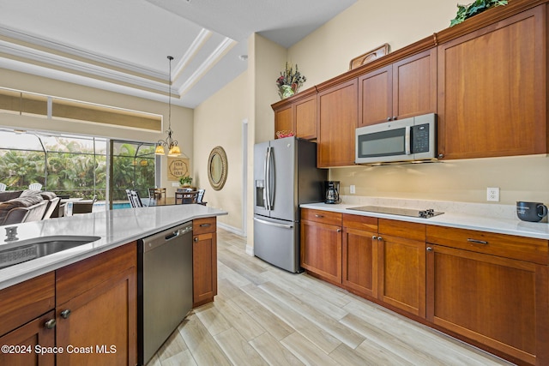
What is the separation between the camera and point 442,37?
193 centimetres

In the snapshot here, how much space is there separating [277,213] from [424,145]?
1.83 meters

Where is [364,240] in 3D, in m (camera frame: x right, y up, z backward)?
(0.89, -0.57, -2.24)

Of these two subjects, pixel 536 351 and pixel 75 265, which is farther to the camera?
pixel 536 351

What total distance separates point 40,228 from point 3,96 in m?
5.56

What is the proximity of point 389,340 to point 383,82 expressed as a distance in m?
2.34

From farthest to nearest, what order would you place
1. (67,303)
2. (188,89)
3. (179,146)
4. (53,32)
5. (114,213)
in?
(179,146), (188,89), (53,32), (114,213), (67,303)

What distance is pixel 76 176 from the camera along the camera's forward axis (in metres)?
5.57

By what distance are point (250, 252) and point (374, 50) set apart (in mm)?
3301

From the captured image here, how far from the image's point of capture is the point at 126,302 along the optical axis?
4.19 ft

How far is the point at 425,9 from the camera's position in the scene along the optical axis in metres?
2.36

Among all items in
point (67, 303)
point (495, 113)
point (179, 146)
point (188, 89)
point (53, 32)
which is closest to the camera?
point (67, 303)

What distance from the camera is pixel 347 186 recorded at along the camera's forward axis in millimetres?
3033

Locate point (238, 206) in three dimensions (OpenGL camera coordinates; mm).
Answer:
(-786, -512, -4996)

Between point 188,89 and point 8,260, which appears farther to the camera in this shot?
point 188,89

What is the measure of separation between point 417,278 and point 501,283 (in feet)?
1.67

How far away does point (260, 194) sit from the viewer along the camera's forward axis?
339 centimetres

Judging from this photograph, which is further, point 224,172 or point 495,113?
point 224,172

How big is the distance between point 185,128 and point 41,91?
3.17 m

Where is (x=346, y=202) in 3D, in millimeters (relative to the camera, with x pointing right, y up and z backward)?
(968, -263, -3020)

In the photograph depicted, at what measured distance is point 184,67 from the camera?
502cm

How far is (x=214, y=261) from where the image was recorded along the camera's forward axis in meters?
2.15

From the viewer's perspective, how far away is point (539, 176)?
5.65 feet
